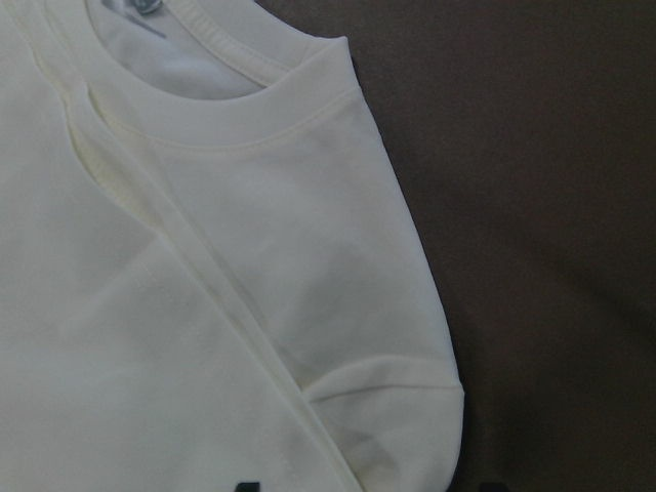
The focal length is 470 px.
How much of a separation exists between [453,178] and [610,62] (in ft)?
0.230

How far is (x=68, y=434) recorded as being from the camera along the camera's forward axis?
0.186 metres

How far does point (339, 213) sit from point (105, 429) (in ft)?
0.406

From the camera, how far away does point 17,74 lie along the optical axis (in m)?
0.222

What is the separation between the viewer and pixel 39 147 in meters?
0.213

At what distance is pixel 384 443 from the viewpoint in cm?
16.2

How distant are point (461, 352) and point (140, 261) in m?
0.130

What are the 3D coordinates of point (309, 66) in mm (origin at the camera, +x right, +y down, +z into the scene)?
(-8, -72, 191)

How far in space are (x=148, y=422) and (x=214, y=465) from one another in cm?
3.1

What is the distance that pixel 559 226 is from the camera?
0.165m

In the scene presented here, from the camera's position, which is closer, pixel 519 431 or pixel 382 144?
pixel 519 431

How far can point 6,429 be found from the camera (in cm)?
19.2

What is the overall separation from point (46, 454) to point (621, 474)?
0.208 m

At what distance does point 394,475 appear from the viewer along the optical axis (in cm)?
15.9

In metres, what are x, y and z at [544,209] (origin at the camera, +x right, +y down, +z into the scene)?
(0.076, -0.012, 0.167)

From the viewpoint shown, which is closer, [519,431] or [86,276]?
[519,431]

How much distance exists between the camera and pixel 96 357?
190mm

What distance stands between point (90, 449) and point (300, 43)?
0.181m

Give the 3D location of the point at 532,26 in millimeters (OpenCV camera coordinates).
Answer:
(77, -83, 179)

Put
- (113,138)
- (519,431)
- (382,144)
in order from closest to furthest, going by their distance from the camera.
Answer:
(519,431)
(382,144)
(113,138)

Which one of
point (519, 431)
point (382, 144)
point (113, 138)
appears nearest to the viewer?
point (519, 431)

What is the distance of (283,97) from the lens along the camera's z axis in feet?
0.628

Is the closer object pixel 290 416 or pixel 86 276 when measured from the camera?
pixel 290 416
